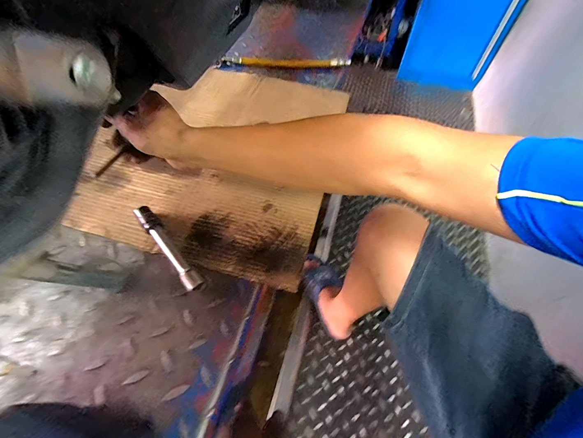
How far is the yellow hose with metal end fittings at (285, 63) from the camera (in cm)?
62.9
